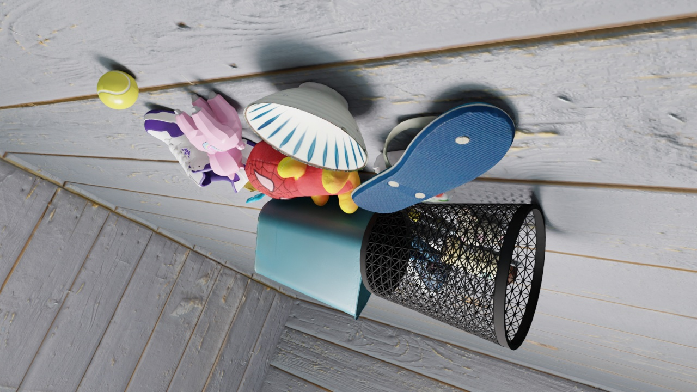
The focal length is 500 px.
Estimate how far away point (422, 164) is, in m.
0.64
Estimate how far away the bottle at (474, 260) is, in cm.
105.9
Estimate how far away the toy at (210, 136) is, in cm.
84.9
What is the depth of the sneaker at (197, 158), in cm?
97.0
